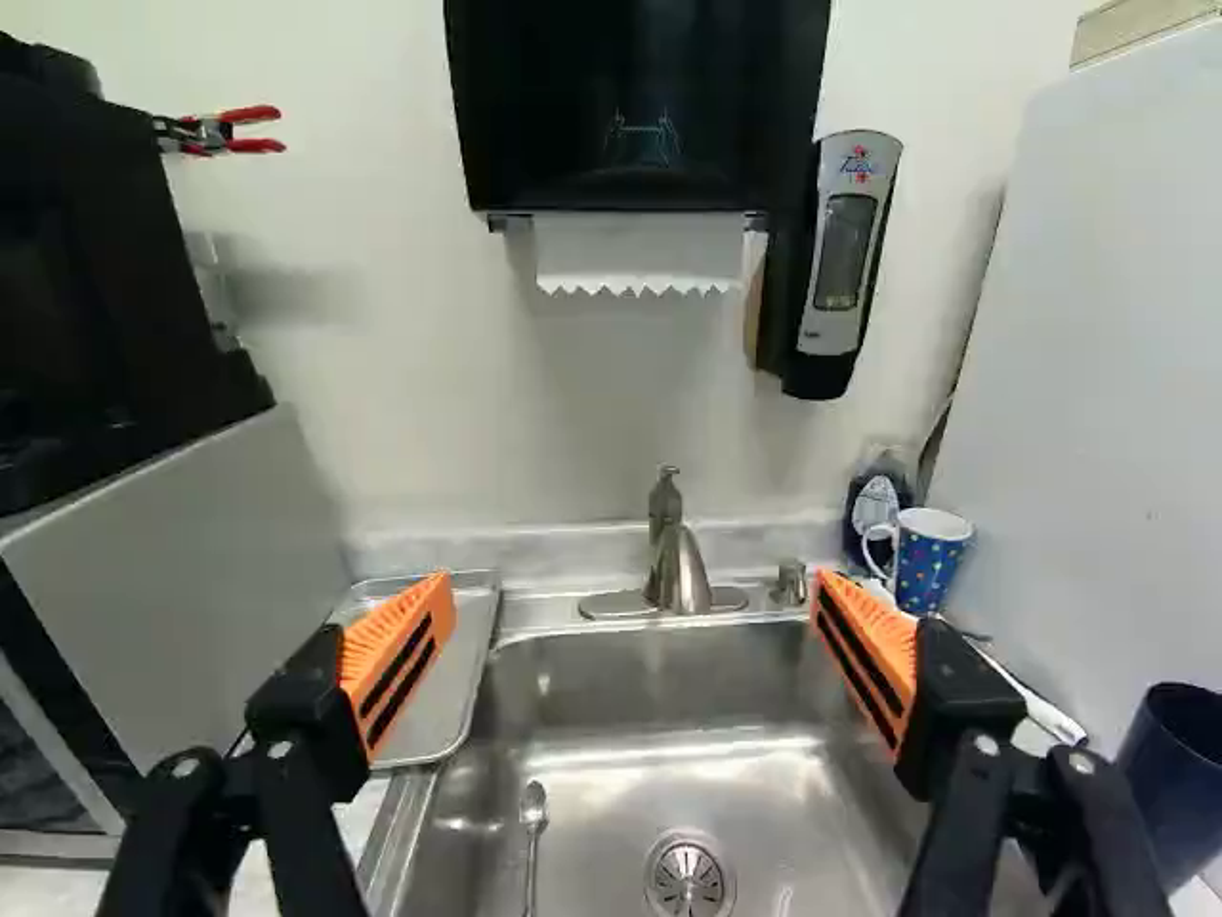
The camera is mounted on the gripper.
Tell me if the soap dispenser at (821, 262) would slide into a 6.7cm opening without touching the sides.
no

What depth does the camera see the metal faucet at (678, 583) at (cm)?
44.4cm

